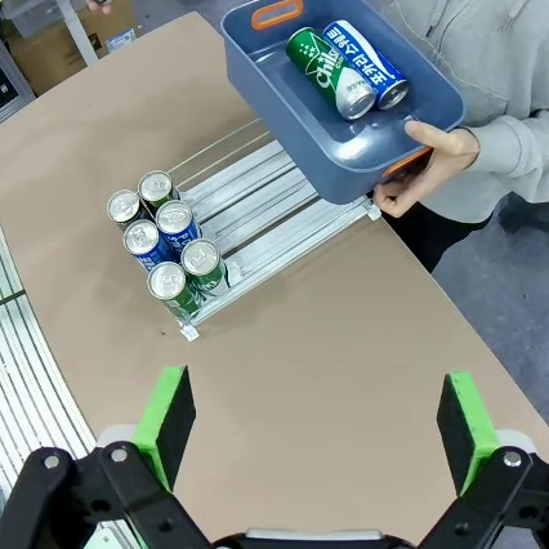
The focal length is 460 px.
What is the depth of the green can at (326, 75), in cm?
58.6
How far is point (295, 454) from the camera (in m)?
0.644
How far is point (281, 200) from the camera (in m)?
0.785
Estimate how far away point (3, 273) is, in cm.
86.0
